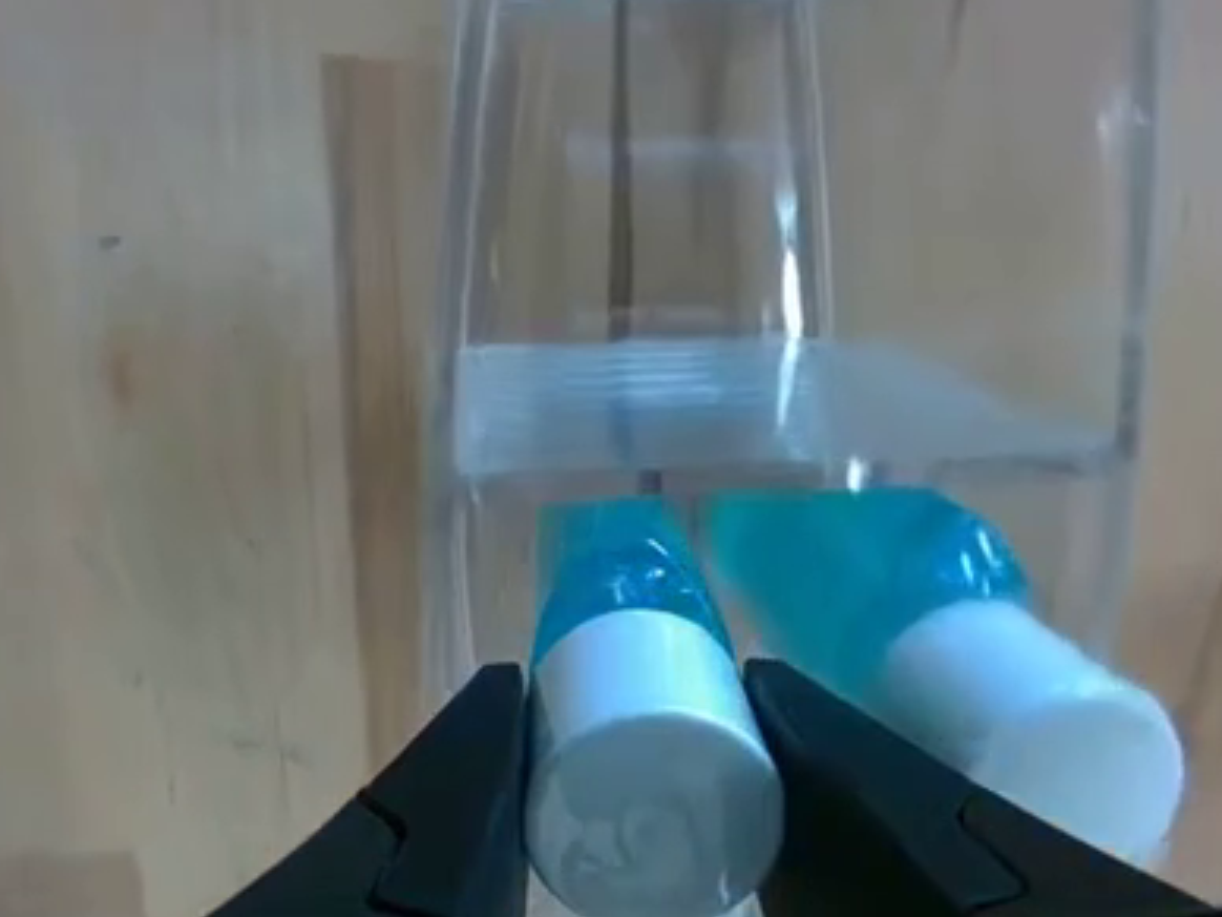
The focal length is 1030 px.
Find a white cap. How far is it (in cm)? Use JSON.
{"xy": [656, 798], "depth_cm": 8.1}
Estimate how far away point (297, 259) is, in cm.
15.1
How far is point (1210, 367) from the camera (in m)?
0.171
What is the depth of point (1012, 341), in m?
0.165
